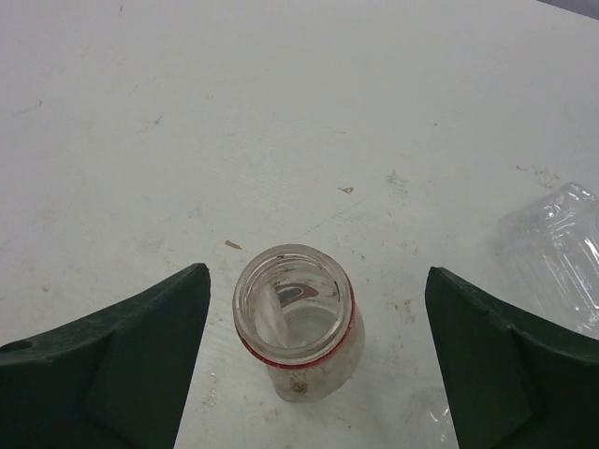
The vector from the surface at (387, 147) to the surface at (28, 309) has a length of 274 mm.
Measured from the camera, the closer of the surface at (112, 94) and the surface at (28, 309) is the surface at (28, 309).
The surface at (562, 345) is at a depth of 73 mm.
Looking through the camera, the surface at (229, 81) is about 344 mm away.
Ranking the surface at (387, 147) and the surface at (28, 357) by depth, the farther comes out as the surface at (387, 147).
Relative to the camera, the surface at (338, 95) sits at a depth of 338 mm.
